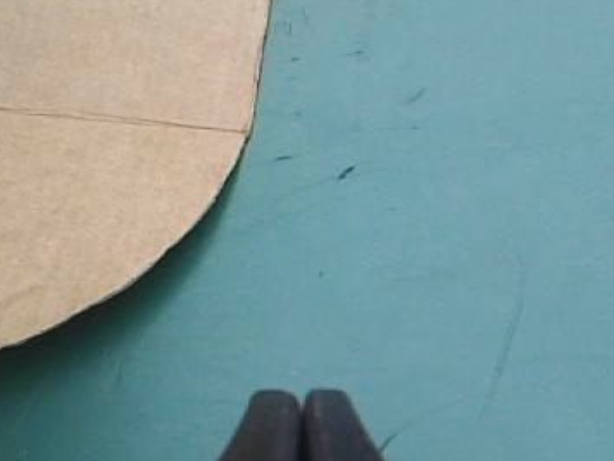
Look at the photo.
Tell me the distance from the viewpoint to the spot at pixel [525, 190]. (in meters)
0.207 m.
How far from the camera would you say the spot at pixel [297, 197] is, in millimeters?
209 mm.
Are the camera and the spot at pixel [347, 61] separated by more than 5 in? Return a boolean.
True
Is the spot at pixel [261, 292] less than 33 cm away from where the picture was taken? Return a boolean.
True
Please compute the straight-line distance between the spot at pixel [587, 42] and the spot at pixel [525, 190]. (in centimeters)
3.9 cm.
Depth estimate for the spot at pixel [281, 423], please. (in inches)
4.1 in.
